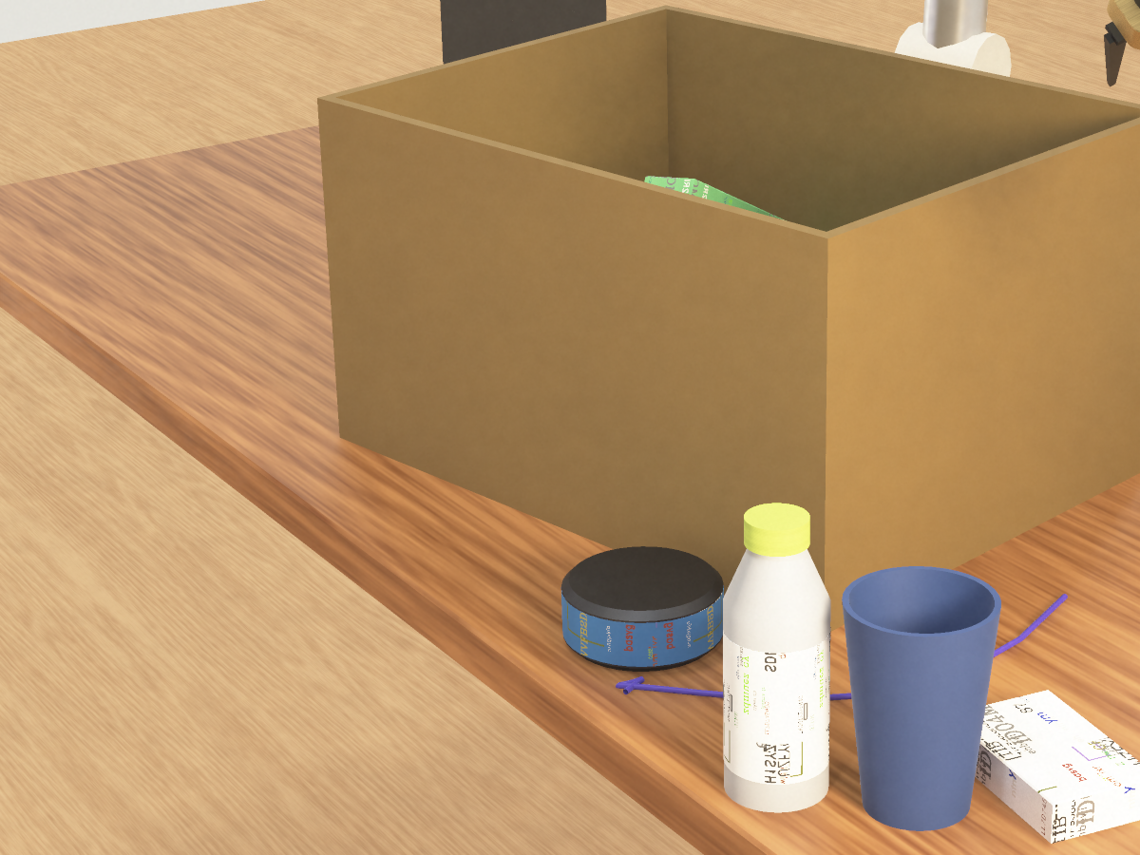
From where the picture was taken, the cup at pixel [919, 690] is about 1.2 m away.
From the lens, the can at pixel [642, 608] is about 1.3 m away.
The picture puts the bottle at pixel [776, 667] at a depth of 1.2 m.
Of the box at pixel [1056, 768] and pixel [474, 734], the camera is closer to the box at pixel [1056, 768].
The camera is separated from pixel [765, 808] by 1.2 m.
